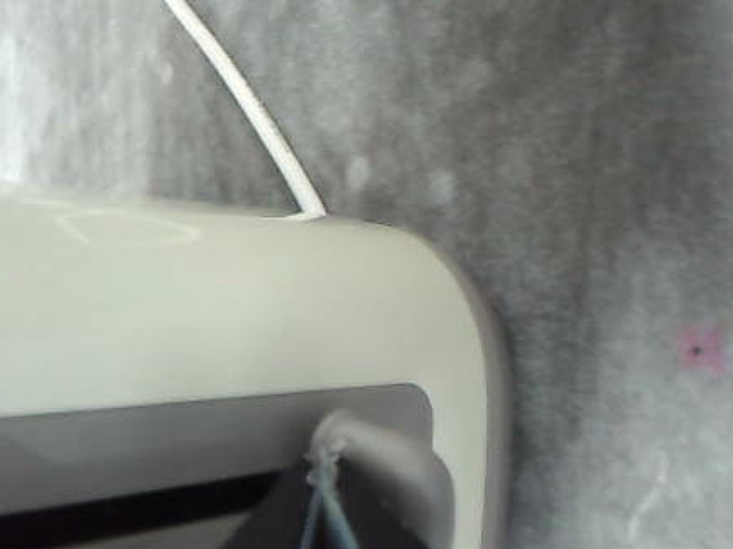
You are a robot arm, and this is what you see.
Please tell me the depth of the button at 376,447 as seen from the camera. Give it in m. 0.132 m.
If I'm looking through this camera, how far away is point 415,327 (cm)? 16.2 cm.
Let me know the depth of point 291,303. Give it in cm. 14.1 cm.
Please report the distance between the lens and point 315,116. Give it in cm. 24.8 cm.
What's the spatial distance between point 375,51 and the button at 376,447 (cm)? 13.5 cm.
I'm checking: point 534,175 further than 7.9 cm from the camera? Yes.
